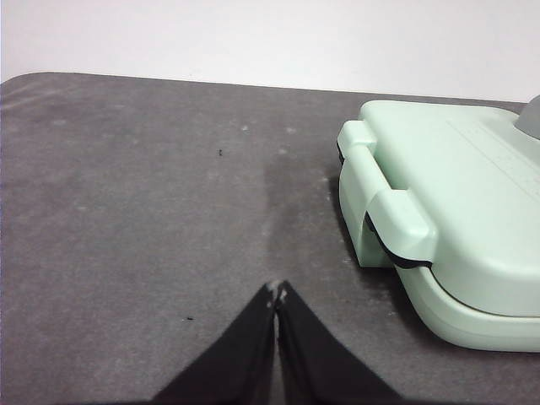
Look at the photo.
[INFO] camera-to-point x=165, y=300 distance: 26.4 cm
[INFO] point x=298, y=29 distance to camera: 65.1 cm
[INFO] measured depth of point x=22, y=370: 21.4 cm
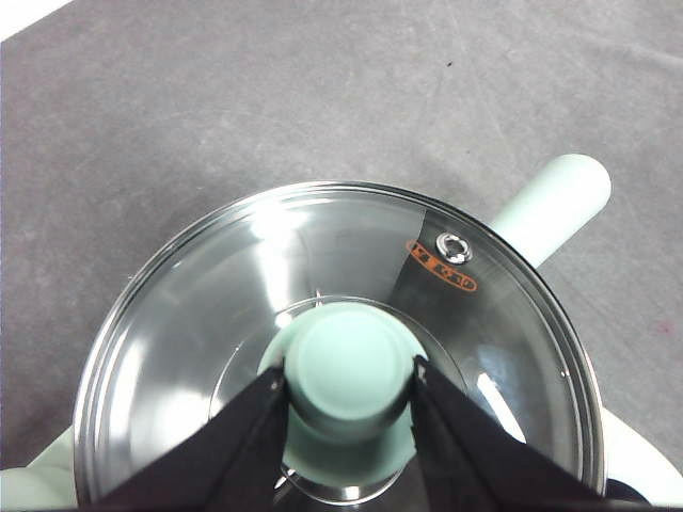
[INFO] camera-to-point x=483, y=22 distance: 43.0 cm
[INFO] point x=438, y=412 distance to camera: 9.2 cm
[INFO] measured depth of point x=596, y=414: 15.3 cm
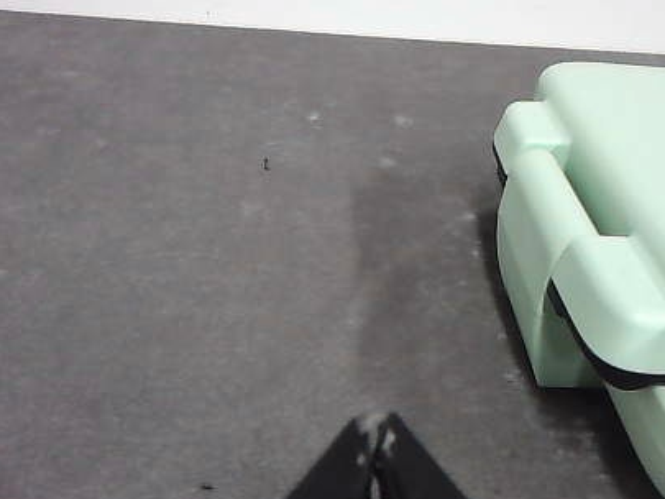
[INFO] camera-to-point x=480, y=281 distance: 36.4 cm
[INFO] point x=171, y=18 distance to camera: 69.4 cm
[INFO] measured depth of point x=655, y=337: 21.9 cm
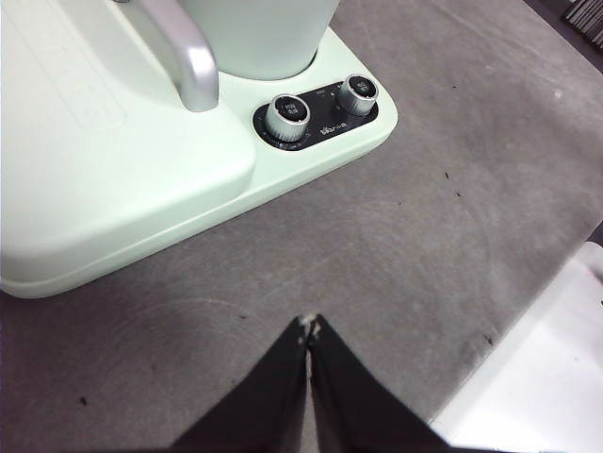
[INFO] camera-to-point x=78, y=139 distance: 24.6 cm
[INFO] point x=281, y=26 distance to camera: 32.6 cm
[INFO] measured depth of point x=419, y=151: 48.1 cm
